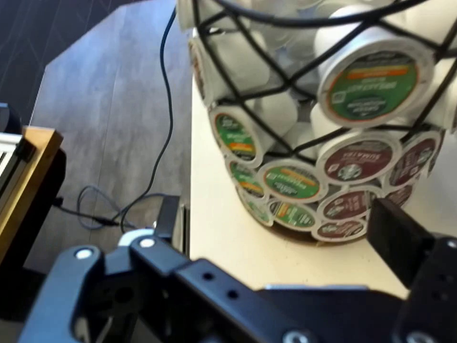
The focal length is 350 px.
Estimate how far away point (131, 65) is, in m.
1.881
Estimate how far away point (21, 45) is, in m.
2.218
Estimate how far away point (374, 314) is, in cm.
8.7
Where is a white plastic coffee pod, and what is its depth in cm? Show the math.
Pixel: (287, 176)
Edges: (257, 173), (327, 189)
Apparent size = √((327 - 257)² + (189 - 173)²) = 72 px
Physical size ≈ 5.0 cm
Depth = focal length · physical size / apparent size = 350 · 5.0 / 72 = 24.3 cm
